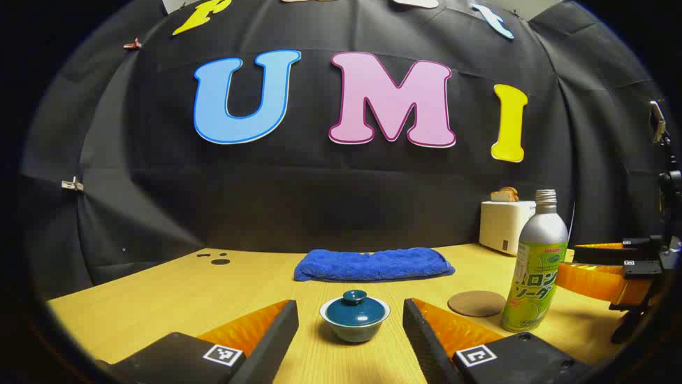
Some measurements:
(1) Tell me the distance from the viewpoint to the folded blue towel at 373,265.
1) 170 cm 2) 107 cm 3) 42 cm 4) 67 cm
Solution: 3
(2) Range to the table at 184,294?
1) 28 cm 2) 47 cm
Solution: 1
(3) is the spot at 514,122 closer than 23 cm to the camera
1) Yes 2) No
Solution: 2
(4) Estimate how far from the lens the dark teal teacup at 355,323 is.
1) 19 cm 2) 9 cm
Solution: 1
